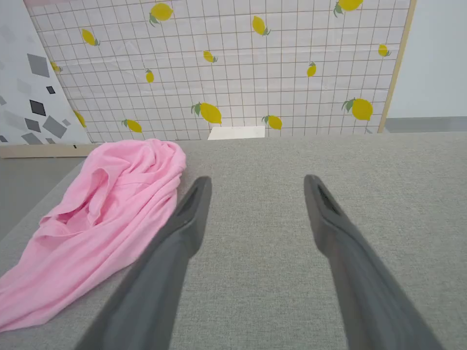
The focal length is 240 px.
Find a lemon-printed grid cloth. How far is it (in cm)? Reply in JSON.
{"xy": [177, 67], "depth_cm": 83.8}
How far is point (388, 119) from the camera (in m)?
1.10
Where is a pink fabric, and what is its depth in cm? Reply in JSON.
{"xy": [97, 230], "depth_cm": 23.5}
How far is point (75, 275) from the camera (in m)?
0.21
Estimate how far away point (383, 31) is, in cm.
73.6
